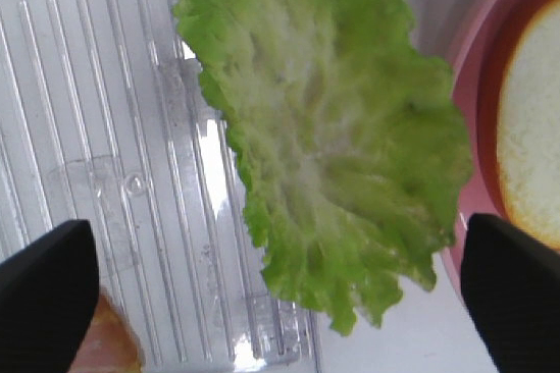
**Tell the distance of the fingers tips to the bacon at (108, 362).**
Estimated at 14.4 centimeters.

